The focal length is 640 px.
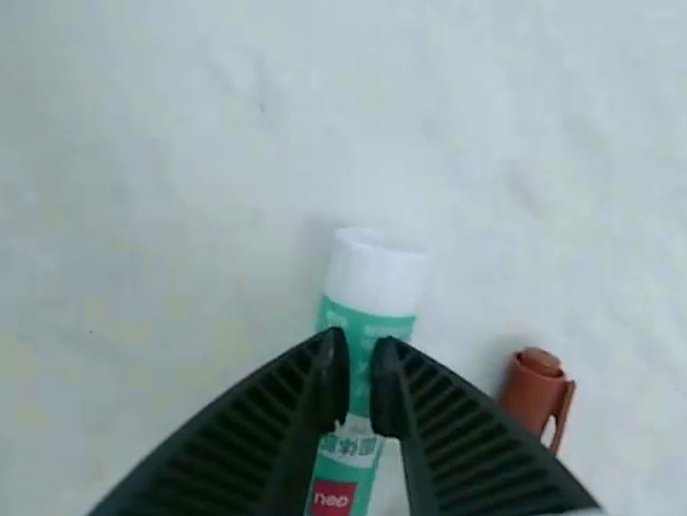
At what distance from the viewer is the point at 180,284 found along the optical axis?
16.5 centimetres

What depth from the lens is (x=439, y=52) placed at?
0.139 metres

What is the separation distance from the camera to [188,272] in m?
0.164

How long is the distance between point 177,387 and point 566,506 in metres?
0.113

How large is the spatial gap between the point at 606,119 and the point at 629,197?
0.060 feet

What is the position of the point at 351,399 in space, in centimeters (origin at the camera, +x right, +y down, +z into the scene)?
(0.2, 3.1, 13.9)

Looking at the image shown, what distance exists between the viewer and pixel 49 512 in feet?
0.616

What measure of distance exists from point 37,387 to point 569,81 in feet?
0.513

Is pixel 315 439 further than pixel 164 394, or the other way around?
pixel 164 394

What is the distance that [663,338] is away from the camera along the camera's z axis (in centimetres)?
14.5

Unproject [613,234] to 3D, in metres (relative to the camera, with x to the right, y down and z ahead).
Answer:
(0.061, -0.005, 0.142)

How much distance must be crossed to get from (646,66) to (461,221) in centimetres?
5.2

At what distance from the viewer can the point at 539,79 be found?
0.450 feet

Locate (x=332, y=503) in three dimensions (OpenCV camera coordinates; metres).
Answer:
(-0.002, 0.055, 0.146)

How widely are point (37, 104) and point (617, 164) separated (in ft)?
0.451

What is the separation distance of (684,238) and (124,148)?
0.132 meters

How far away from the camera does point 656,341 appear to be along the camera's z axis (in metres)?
0.145

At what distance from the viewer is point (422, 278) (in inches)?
5.75

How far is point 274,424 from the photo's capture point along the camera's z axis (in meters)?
0.109

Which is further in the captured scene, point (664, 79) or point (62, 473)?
point (62, 473)

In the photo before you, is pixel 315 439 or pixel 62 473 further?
pixel 62 473
